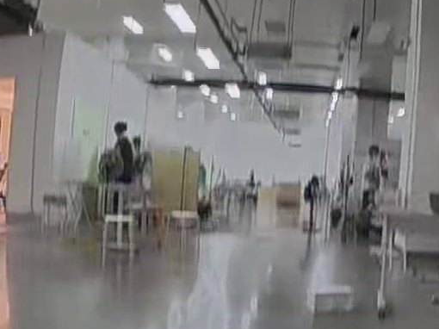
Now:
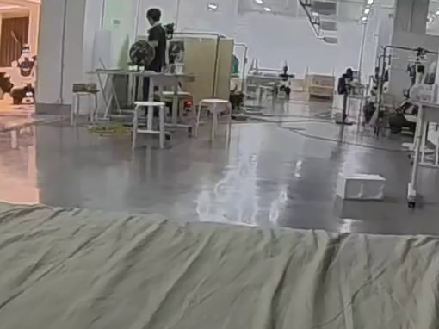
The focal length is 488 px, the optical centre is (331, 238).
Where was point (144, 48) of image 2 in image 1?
[112, 161]
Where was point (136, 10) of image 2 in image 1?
[104, 121]
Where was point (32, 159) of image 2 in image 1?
[2, 269]
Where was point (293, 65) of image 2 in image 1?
[260, 172]
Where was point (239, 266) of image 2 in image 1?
out of view
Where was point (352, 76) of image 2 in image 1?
[317, 183]
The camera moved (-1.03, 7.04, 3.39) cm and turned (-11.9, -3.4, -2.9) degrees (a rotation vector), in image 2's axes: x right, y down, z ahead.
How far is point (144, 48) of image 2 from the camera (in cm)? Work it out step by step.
Same point in image 1: (112, 161)
Lens distortion: too large to triangulate
Depth: about 585.4 cm
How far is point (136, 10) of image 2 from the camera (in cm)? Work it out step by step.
Same point in image 1: (104, 121)
Lens distortion: too large to triangulate
Depth: about 682.1 cm
